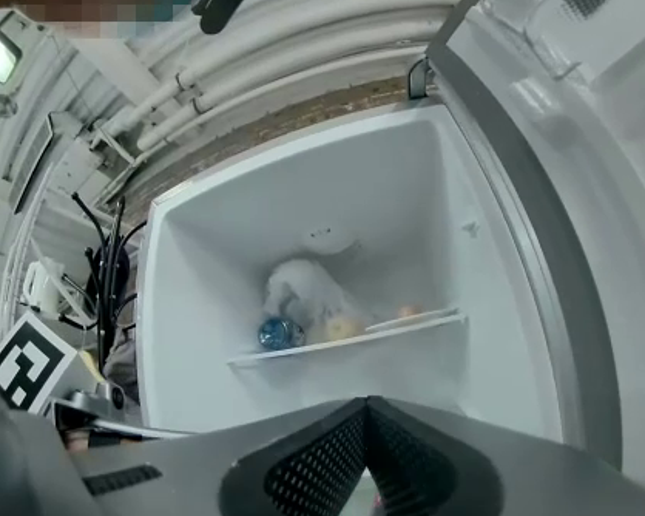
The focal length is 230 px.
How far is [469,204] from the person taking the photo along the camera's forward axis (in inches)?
8.30

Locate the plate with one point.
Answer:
(408,315)

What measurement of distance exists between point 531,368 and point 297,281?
1.321 feet

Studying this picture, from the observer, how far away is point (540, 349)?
12.0 cm

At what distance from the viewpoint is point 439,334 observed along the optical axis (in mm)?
510

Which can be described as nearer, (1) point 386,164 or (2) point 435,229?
(1) point 386,164

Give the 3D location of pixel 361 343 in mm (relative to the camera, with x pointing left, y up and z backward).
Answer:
(-99, -224, -575)

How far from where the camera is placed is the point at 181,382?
28.8 cm

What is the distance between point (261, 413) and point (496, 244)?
491mm

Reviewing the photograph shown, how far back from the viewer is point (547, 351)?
11.2cm

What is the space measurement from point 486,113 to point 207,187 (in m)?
0.338

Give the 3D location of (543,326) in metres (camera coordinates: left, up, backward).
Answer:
(-0.149, -0.043, -0.109)

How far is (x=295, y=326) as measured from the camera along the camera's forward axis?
0.484 metres

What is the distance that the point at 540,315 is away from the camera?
0.115m

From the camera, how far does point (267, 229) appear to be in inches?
16.68

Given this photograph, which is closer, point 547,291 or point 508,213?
point 547,291

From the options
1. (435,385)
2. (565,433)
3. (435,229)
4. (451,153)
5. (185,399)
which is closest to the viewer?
(565,433)

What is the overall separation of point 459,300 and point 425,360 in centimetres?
27.3
